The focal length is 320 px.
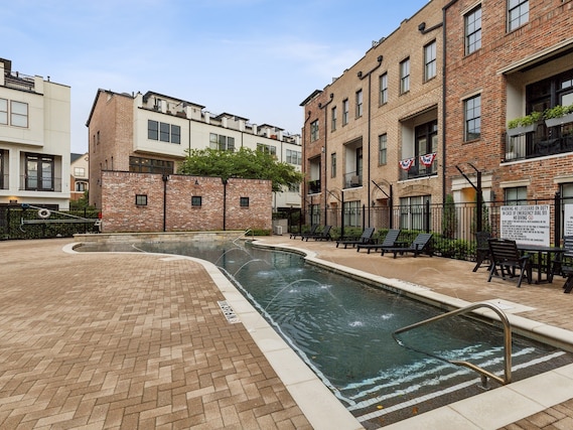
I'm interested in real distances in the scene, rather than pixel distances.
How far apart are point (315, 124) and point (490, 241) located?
23.6 metres

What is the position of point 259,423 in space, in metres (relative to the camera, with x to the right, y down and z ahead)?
(-0.20, 1.53, 2.32)

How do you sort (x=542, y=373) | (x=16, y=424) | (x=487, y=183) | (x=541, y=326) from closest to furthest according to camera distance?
(x=16, y=424), (x=542, y=373), (x=541, y=326), (x=487, y=183)

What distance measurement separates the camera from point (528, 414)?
234 cm

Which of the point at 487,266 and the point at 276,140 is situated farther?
the point at 276,140

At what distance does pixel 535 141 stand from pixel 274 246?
12.1 meters

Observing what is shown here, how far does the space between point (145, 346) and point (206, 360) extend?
35.5 inches

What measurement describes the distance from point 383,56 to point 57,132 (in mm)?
25949

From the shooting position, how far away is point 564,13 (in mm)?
10452

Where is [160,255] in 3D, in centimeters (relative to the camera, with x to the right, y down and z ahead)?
(-481, 154, 1232)

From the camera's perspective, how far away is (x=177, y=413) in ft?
8.14

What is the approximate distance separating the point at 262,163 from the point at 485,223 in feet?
71.8

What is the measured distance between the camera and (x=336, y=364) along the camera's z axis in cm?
367

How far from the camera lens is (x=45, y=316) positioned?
4.93 meters

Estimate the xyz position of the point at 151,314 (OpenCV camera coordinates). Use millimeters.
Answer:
(-2103, 1558, 5026)

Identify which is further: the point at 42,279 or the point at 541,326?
the point at 42,279

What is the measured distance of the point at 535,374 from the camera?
3.10m

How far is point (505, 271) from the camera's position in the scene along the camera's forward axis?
29.0 feet

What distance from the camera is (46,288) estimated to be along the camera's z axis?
682 centimetres

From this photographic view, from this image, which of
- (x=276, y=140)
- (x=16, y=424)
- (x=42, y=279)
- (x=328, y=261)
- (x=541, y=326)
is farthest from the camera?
(x=276, y=140)

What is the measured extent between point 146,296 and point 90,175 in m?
37.9

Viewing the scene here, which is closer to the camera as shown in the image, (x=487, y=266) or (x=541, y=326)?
(x=541, y=326)

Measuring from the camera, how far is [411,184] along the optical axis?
17.3 metres
